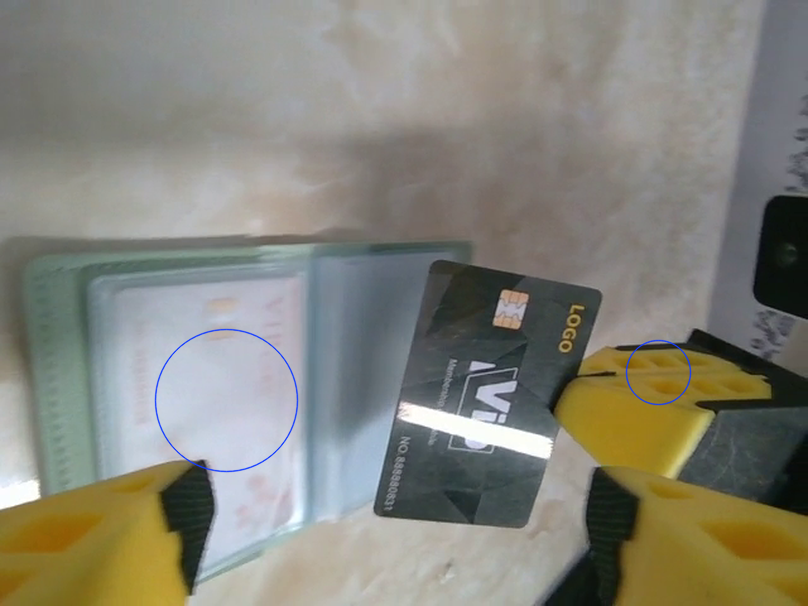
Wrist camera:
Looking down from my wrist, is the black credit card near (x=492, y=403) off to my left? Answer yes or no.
no

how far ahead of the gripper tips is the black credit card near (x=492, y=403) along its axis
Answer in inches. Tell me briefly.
2 inches from the fingertips.

